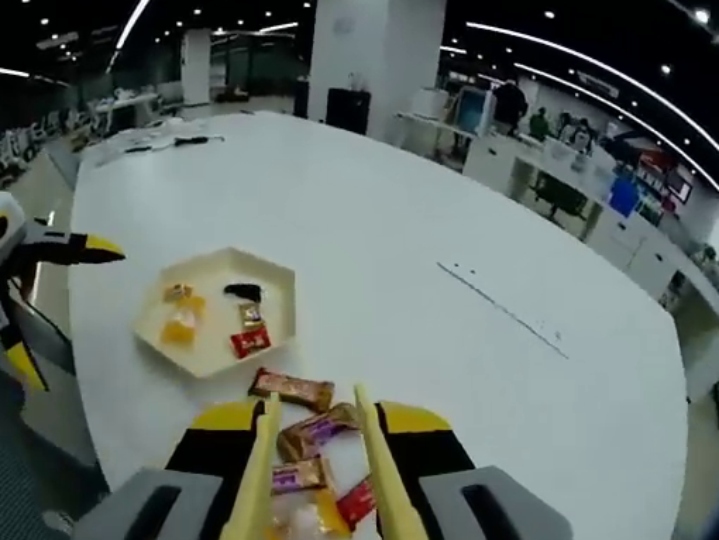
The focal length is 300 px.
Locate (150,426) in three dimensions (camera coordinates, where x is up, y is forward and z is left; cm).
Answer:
(-16.0, 21.4, 20.5)

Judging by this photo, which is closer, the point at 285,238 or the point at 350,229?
the point at 285,238

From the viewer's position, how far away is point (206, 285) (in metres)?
0.380

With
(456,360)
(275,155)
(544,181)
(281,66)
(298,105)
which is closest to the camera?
(456,360)

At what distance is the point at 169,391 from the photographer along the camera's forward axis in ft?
0.829

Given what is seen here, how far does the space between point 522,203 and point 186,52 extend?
6.195 meters

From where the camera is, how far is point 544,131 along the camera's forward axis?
15.424 feet

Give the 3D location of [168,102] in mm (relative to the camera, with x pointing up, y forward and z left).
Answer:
(3325, 4229, 3583)

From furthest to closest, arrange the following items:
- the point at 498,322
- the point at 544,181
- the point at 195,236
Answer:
1. the point at 544,181
2. the point at 195,236
3. the point at 498,322

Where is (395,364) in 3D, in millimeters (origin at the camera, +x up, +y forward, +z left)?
(-113, 345, -45)

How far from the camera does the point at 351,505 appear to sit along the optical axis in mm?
194

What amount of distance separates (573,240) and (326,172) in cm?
81.7

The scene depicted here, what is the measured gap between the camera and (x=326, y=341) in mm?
355

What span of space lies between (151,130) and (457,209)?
1402 millimetres

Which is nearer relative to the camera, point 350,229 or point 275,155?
point 350,229

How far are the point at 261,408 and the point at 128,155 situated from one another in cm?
122.8

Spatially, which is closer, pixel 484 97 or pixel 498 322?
pixel 498 322

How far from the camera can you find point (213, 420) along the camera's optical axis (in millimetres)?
78

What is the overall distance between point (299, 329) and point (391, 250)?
248 mm

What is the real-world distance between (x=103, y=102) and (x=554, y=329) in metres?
6.581

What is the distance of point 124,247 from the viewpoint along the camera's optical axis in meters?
0.421

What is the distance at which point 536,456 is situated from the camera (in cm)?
25.5

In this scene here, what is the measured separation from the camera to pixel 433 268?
1.696 feet
